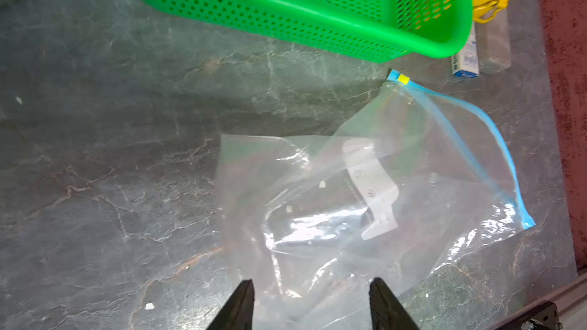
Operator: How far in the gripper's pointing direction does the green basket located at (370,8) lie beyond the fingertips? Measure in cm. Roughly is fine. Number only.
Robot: 31
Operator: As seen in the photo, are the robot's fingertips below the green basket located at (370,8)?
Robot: Yes.
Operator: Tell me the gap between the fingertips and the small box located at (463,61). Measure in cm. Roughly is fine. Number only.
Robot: 43
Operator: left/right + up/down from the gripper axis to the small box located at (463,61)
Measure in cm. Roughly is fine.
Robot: right: 25, up: 5
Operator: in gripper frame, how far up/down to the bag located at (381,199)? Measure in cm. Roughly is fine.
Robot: down: 9
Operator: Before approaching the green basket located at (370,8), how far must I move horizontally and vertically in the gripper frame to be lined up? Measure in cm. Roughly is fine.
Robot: right: 8, up: 12
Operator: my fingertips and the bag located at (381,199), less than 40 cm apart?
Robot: Yes.
